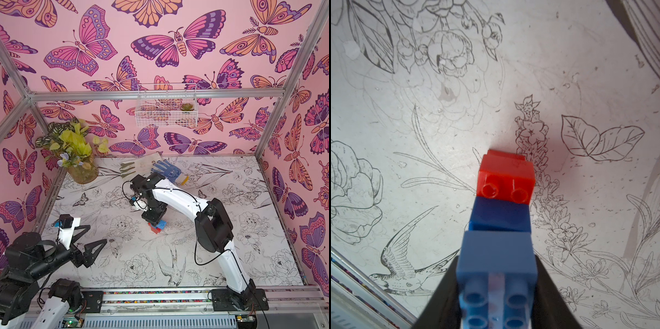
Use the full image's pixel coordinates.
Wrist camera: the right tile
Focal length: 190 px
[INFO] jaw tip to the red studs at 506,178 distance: 4 cm
